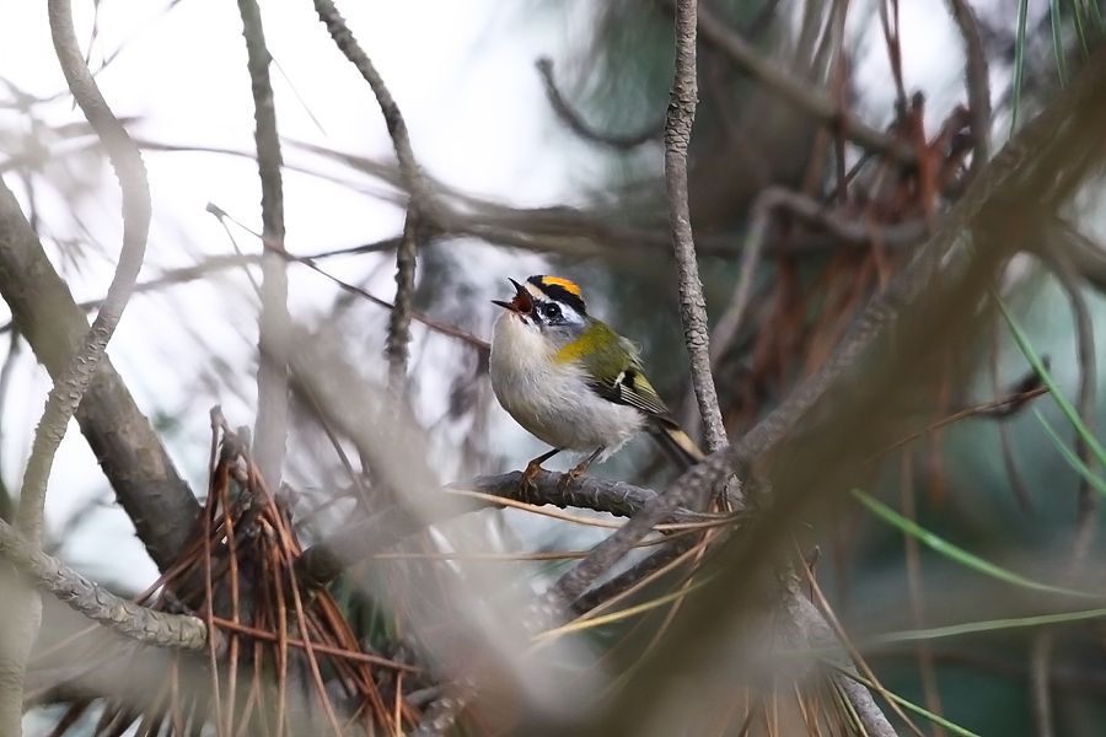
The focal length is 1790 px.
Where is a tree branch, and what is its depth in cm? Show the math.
Pixel: (503, 488)
Edges: (296, 561), (698, 517)
Span in pixels = sqrt((698 - 296)^2 + (561 - 517)^2) = 404 px
Actual span: about 11.8 cm
Distance = focal length * actual span / span in pixels = 1790 * 11.8 / 404 = 52.3 cm
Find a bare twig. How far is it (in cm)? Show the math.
Pixel: (1083, 401)
Edges: (1066, 253), (1080, 565)
Span in pixels = sqrt((1080 - 1066)^2 + (565 - 253)^2) = 312 px
Actual span: about 10.7 cm
Distance = focal length * actual span / span in pixels = 1790 * 10.7 / 312 = 61.4 cm
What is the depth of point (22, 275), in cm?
53.1
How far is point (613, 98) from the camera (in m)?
0.812
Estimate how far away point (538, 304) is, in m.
0.714
